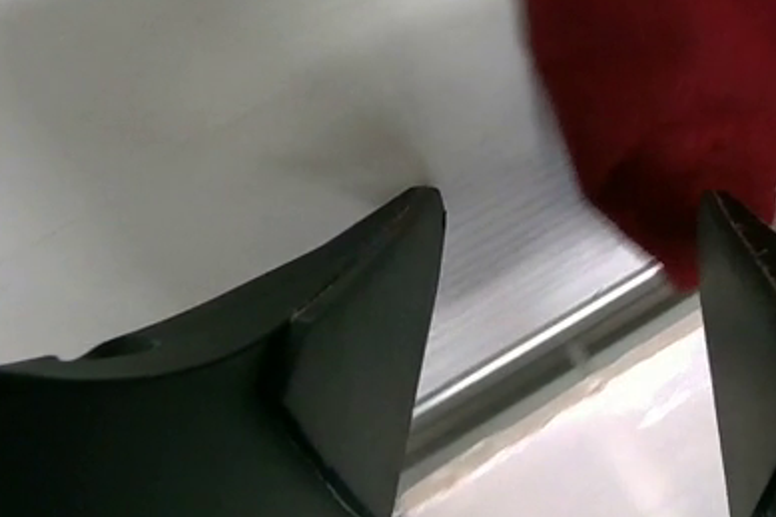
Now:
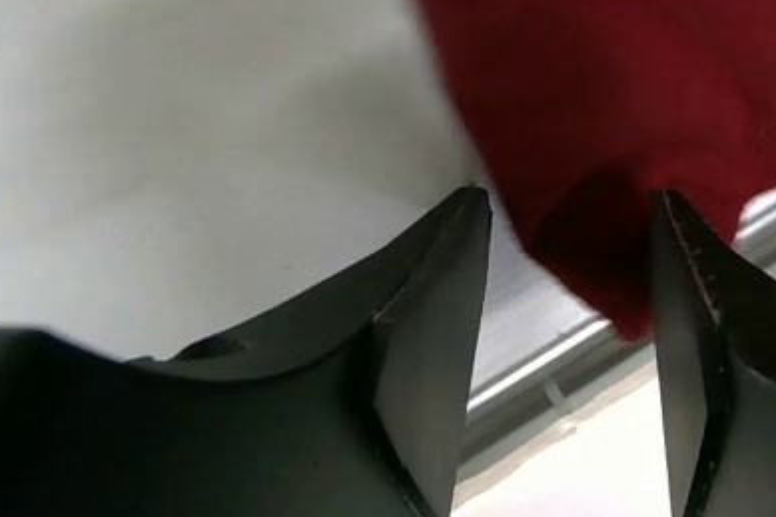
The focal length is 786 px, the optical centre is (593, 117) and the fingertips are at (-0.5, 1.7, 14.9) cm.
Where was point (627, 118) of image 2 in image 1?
[685, 85]
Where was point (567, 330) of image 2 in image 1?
[592, 295]
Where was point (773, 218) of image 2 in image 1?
out of view
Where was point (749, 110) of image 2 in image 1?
out of view
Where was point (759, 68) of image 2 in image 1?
out of view
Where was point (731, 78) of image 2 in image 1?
out of view
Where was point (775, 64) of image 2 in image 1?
out of view
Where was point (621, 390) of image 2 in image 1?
[651, 348]
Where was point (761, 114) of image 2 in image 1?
out of view
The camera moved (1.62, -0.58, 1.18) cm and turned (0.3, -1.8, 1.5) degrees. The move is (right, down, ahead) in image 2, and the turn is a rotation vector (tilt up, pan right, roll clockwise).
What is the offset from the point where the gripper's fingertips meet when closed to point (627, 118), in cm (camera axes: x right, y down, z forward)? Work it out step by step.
Match in image 1: (685, 85)
Lens distortion: small
Without the rotation = (685, 85) rotated by (-0.3, 1.8, -1.5) degrees = (709, 86)
Shift in x = 709 − 627 = 82 px
Pixels from centre = 709 − 593 = 116 px
Depth = (focal length × move right − pixels from centre × move ahead) / shift = (786 × 1.62 − 116 × 1.18) / 82 = (1273.32 − 136.88) / 82 = 1136.44 / 82 = 13.9 cm
Right of the camera = (x − centre x) × depth / focal length = (627 − 593) × 13.9 / 786 = 0.6 cm
Down from the camera = (y − centre y) × depth / focal length = (118 − 117) × 13.9 / 786 = 0.0 cm
From the fingertips = (right, down, depth) − fingertips = (0.6, 0.0, 13.9) − (-0.5, 1.7, 14.9) = (1.1, -1.7, -1.0) cm
Between the fingers? no
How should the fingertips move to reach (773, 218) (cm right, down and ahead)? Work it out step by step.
Match in image 1: out of view, so can't triangulate
Depth by eye ≈ 21.4 cm
Right of the camera = (x − centre x) × depth / focal length = (773 − 593) × 21.4 / 786 = 4.9 cm
Down from the camera = (y − centre y) × depth / focal length = (218 − 117) × 21.4 / 786 = 2.7 cm
From the fingertips = (right, down, depth) − fingertips = (4.9, 2.7, 21.4) − (-0.5, 1.7, 14.9) = (5.4, 1.0, 6.5) cm
Between the fingers? no
